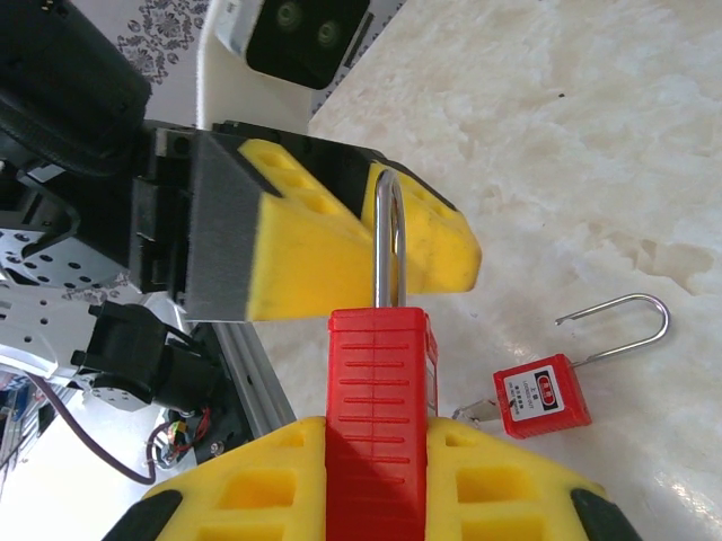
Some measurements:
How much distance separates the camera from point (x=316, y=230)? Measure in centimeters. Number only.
11.2
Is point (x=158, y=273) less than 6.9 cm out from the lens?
No.
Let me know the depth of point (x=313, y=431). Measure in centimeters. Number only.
8.3
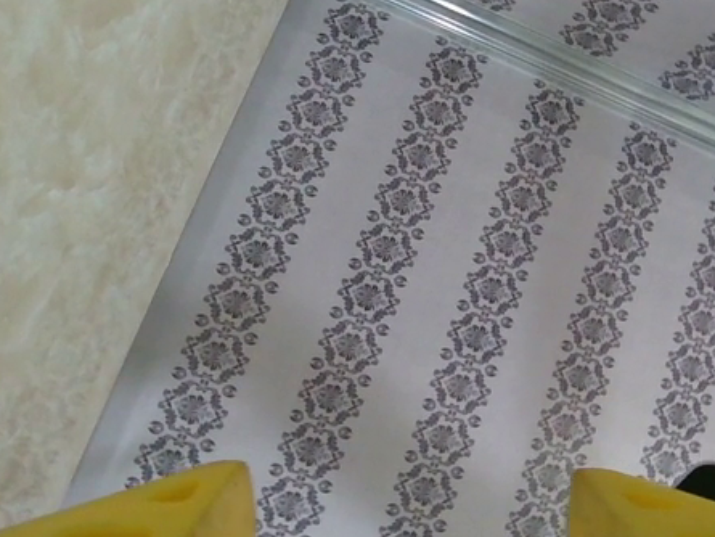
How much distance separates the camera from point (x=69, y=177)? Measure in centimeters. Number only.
35.5
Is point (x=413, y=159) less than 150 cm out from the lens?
Yes.
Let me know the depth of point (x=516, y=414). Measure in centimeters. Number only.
71.6
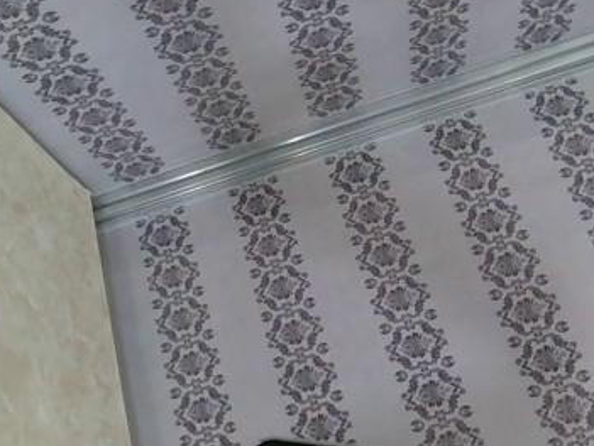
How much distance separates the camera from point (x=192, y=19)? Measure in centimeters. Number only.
67.9
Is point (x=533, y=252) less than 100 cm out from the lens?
Yes.
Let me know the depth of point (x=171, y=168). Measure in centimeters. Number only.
88.5
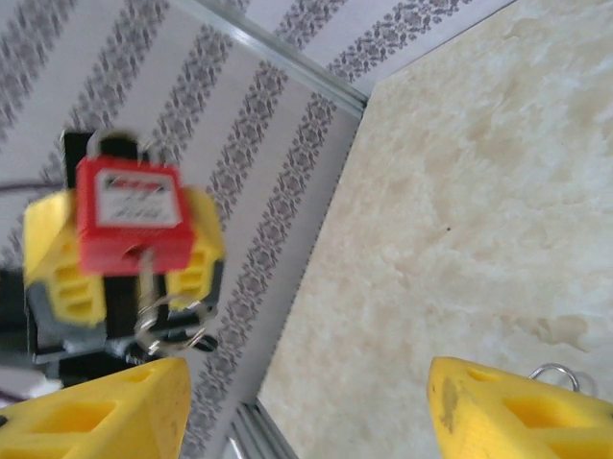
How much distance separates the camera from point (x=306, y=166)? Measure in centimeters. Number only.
86.7
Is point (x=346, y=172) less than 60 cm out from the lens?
No.
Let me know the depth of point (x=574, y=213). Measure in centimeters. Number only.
33.2
